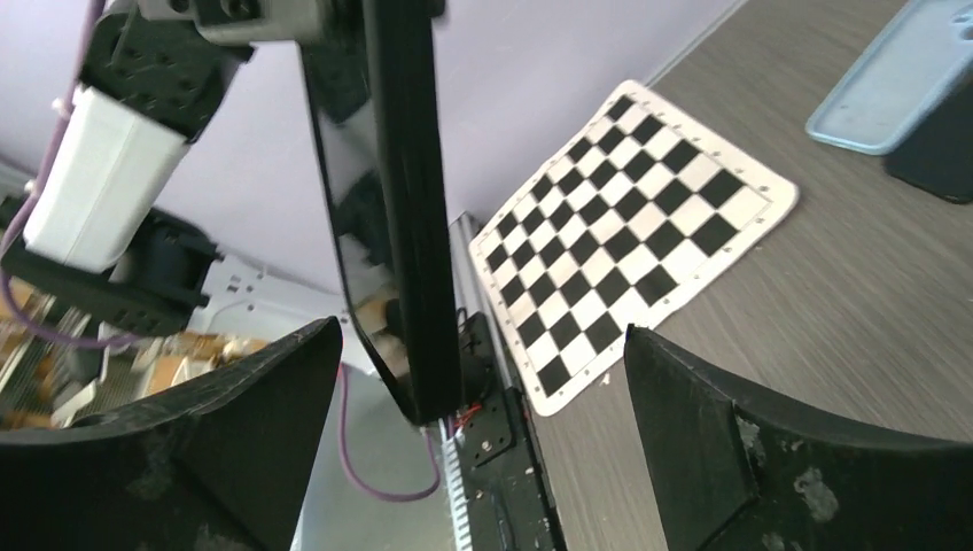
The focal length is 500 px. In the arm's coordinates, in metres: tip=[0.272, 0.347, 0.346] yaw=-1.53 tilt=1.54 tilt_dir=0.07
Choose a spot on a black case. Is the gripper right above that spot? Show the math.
Black case: at (931, 161)
Spot straight below the gripper: (479, 333)
Gap right in the image ≈ 0.171 m
Gap up in the image ≈ 0.221 m
Image right, in the arm's axes = (cos(yaw), sin(yaw)) = (cos(-1.53), sin(-1.53)) = (0.041, -0.999)
Image up, in the arm's axes = (-sin(yaw), cos(yaw)) = (0.999, 0.041)
Move = gap right × image right + gap up × image up = 0.171 × (0.041, -0.999) + 0.221 × (0.999, 0.041) = (0.228, -0.162) m
Target = tip + move = (0.272, 0.347) + (0.228, -0.162) = (0.500, 0.185) m
Distance to move = √(0.228² + (-0.162)²) = 0.280 m
Lined up (within 0.02 m)? 0.280 ≥ 0.02, so no
